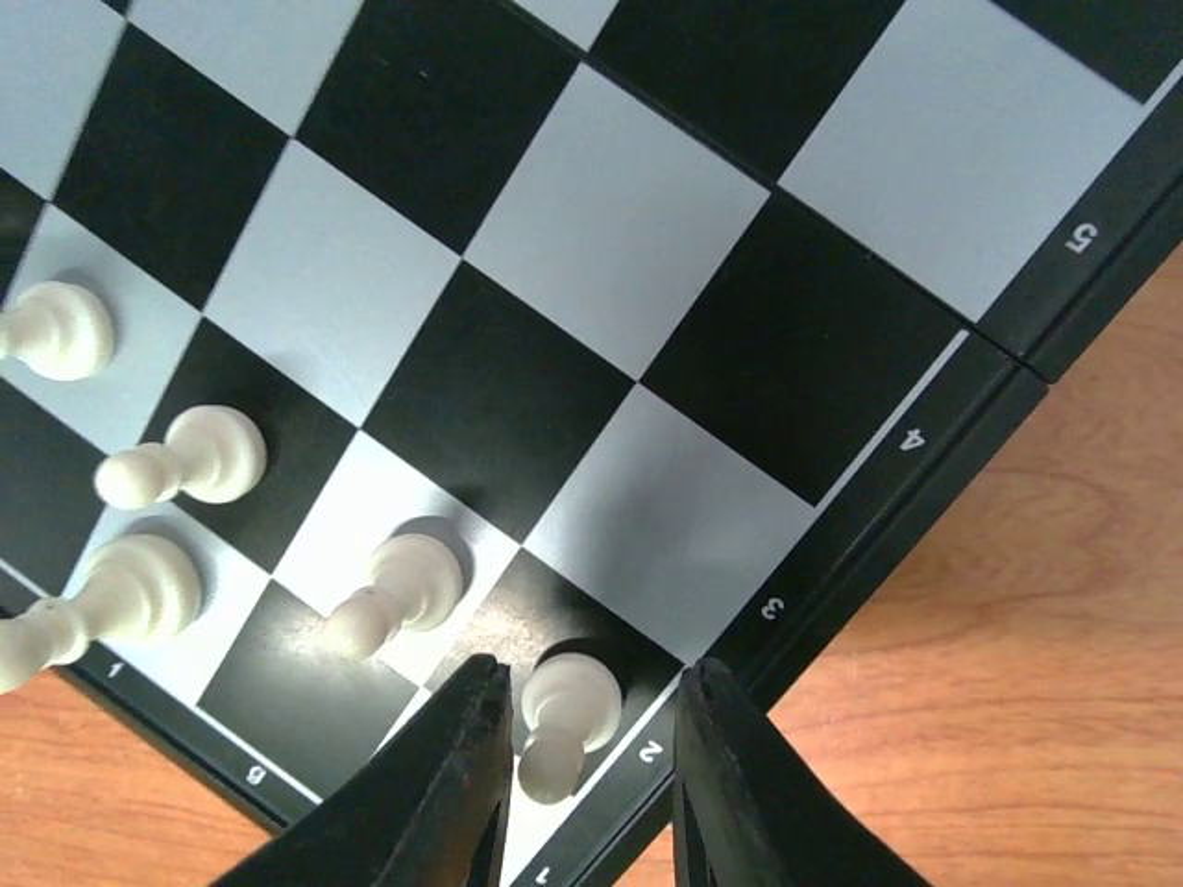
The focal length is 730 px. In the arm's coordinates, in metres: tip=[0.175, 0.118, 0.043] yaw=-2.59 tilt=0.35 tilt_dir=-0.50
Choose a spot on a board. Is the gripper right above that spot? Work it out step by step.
Board: at (655, 303)
Spot straight below the gripper: (622, 629)
Offset right in the image ≈ 0.005 m
Offset up in the image ≈ 0.050 m
Image right, in the arm's axes = (cos(yaw), sin(yaw)) = (cos(-2.59), sin(-2.59)) = (-0.852, -0.524)
Image up, in the arm's axes = (-sin(yaw), cos(yaw)) = (0.524, -0.852)
Move = offset right × image right + offset up × image up = 0.005 × (-0.852, -0.524) + 0.050 × (0.524, -0.852) = (0.022, -0.045) m
Goal = tip + move = (0.175, 0.118) + (0.022, -0.045) = (0.197, 0.073) m
Distance to move = √(0.022² + (-0.045)²) = 0.050 m
Lined up (within 0.02 m)? 0.050 ≥ 0.02, so no
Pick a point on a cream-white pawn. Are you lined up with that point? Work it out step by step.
Cream-white pawn: at (211, 457)
Spot straight below the gripper: (622, 629)
Offset right in the image ≈ -0.062 m
Offset up in the image ≈ 0.027 m
Image right, in the arm's axes = (cos(yaw), sin(yaw)) = (cos(-2.59), sin(-2.59)) = (-0.852, -0.524)
Image up, in the arm's axes = (-sin(yaw), cos(yaw)) = (0.524, -0.852)
Move = offset right × image right + offset up × image up = -0.062 × (-0.852, -0.524) + 0.027 × (0.524, -0.852) = (0.067, 0.009) m
Goal = tip + move = (0.175, 0.118) + (0.067, 0.009) = (0.242, 0.127) m
Distance to move = √(0.067² + 0.009²) = 0.068 m
Lined up (within 0.02 m)? 0.068 ≥ 0.02, so no
